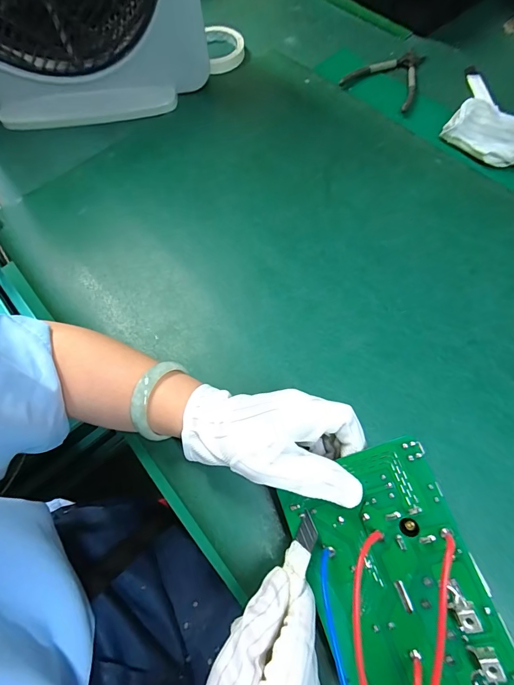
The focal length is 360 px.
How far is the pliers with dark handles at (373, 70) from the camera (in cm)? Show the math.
Opposite edges: (341, 78), (411, 107)
Physical size ≈ 11.2 cm
Size in pixels = sqrt((411 - 341)^2 + (107 - 78)^2) = 76 px
Depth = focal length * physical size / size in pixels = 360 * 11.2 / 76 = 53.1 cm
